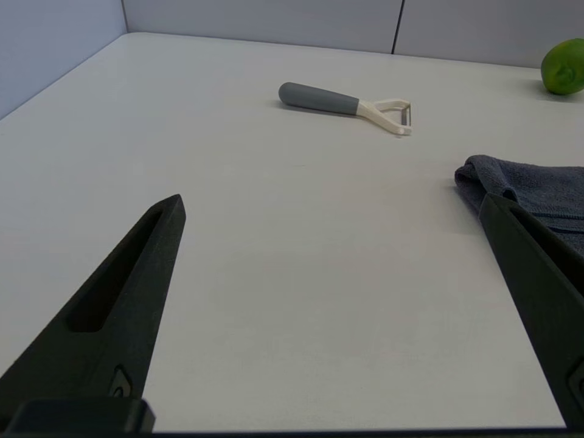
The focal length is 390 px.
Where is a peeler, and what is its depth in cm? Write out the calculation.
Position in the image: (303, 96)
Edge pixels: (280, 98), (410, 118)
Apparent size = √((410 - 280)² + (118 - 98)²) = 132 px
Real size ≈ 14.2 cm
Distance = focal length · real size / apparent size = 390 · 14.2 / 132 = 42.0 cm
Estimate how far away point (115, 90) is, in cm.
42.9
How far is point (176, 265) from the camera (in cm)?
24.2
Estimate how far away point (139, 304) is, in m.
0.084
